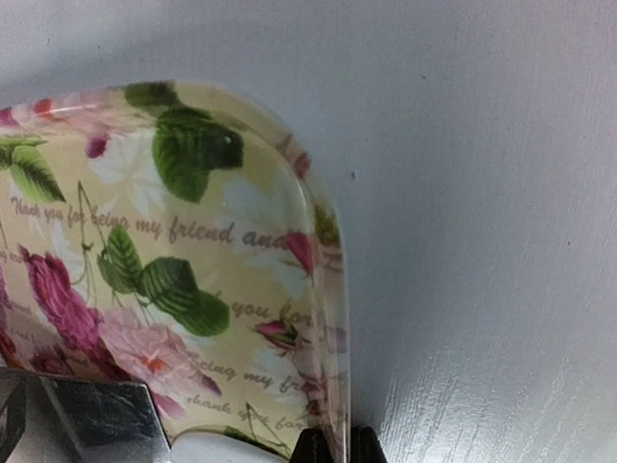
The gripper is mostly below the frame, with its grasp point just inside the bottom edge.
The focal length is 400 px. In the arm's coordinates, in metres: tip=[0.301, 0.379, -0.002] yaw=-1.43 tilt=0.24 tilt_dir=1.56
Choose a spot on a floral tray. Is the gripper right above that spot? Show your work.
Floral tray: at (160, 238)
Where the gripper would land: (355, 436)
Error right in the picture ~ -0.041 m
Error up in the picture ~ 0.053 m
Picture right, in the arm's axes = (cos(yaw), sin(yaw)) = (cos(-1.43), sin(-1.43)) = (0.140, -0.990)
Picture up, in the arm's axes = (-sin(yaw), cos(yaw)) = (0.990, 0.140)
Move = error right * picture right + error up * picture up = -0.041 * (0.140, -0.990) + 0.053 * (0.990, 0.140) = (0.047, 0.048) m
Goal = tip + move = (0.301, 0.379) + (0.047, 0.048) = (0.348, 0.427) m
Length of the move = sqrt(0.047**2 + 0.048**2) = 0.067 m
Lined up (within 0.02 m)? 0.067 >= 0.02, so no
